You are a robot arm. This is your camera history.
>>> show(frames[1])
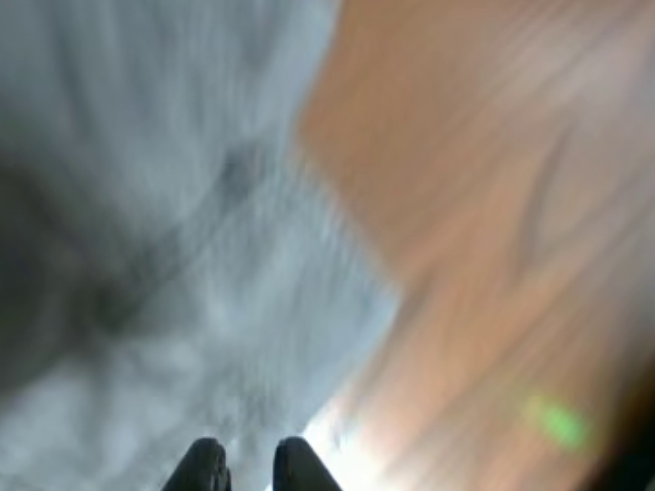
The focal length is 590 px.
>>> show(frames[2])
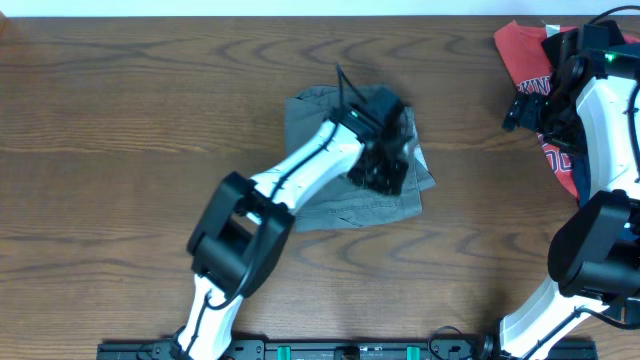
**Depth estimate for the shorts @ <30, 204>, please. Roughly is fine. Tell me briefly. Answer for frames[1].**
The shorts @ <30, 204> sits about 0.13 m away.

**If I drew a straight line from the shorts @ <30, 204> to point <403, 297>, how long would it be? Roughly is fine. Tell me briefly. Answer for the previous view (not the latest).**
The distance is about 0.13 m.

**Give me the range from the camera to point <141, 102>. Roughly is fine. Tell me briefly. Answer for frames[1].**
0.14 m or so.

